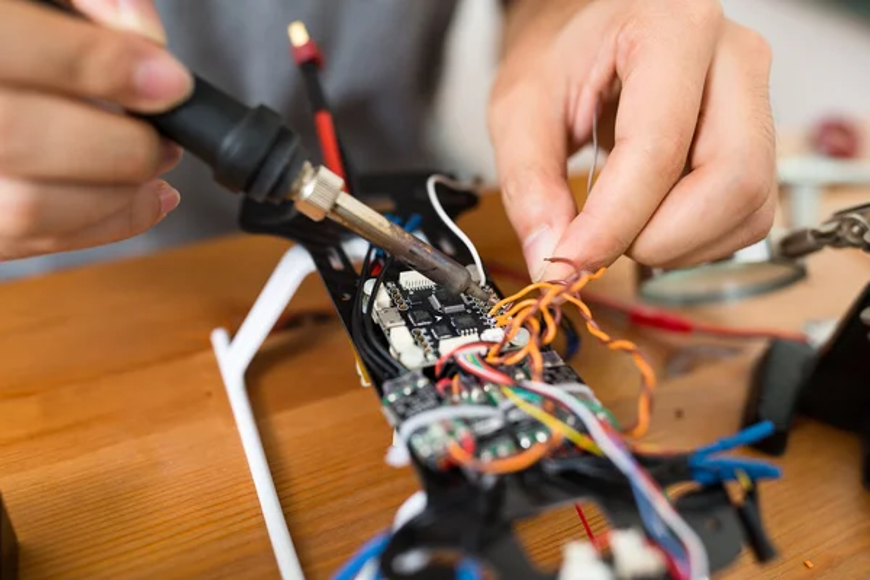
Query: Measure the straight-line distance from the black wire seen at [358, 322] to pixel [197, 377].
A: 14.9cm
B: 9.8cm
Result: B
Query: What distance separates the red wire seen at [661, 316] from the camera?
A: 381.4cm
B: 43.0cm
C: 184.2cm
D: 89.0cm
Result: B
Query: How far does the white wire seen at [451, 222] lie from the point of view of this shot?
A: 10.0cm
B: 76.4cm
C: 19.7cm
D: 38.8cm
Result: D
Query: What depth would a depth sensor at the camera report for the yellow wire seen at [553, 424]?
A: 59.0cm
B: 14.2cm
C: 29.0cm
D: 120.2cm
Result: C
